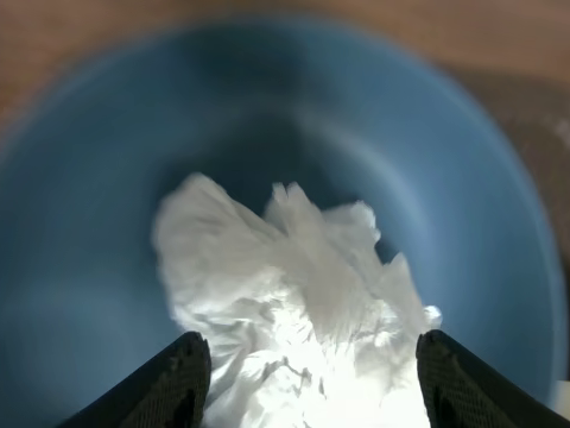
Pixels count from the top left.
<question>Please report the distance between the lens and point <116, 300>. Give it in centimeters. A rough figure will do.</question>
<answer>Looks like 16 cm.</answer>
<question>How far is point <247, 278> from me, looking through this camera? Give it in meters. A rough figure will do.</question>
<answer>Point <247, 278> sits about 0.14 m away.</answer>
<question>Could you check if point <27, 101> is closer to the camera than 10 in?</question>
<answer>Yes.</answer>
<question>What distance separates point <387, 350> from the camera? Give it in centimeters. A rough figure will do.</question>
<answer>Close to 14 cm.</answer>
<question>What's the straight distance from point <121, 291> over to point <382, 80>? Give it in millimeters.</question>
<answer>About 134 mm.</answer>
